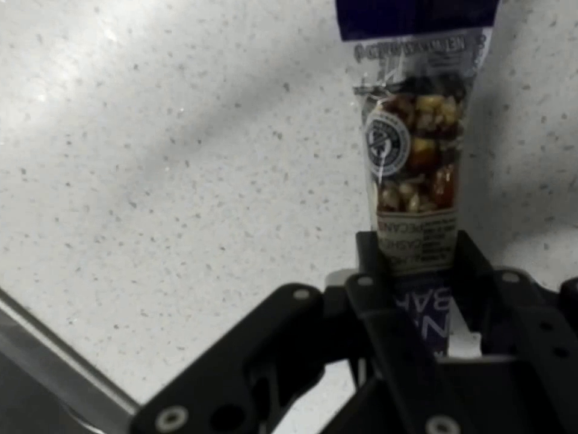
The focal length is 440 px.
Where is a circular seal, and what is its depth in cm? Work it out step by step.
Pixel: (386, 133)
Edges: (382, 110), (393, 173)
Apparent size = sqrt((393 - 382)**2 + (173 - 110)**2) = 64 px
Real size ~ 1.9 cm
Distance from the camera = focal length * real size / apparent size = 440 * 1.9 / 64 = 13.1 cm
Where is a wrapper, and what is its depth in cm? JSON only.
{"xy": [415, 41], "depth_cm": 11.7}
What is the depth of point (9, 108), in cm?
19.1
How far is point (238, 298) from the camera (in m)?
0.23
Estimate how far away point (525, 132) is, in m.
0.17
